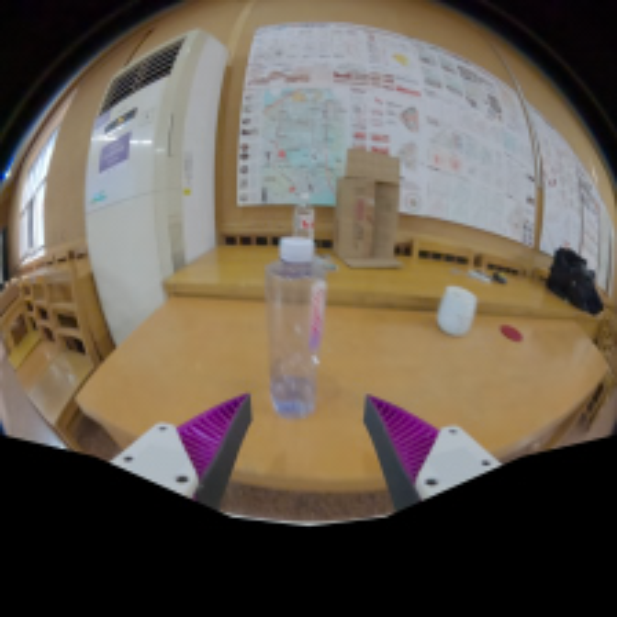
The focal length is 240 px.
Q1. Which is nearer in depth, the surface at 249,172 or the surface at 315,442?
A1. The surface at 315,442.

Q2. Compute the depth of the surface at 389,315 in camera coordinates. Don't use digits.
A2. Fifty-nine centimetres.

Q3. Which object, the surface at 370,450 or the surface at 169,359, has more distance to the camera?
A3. The surface at 169,359.

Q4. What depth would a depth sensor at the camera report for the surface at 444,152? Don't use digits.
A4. Seventy-nine centimetres.

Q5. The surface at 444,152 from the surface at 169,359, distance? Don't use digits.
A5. One hundred twenty-seven centimetres.

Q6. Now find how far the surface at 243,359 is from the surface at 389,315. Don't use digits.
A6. Thirty-seven centimetres.

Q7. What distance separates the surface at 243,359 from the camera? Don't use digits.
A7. Forty-two centimetres.

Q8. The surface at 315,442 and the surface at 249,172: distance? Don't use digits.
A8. One hundred three centimetres.

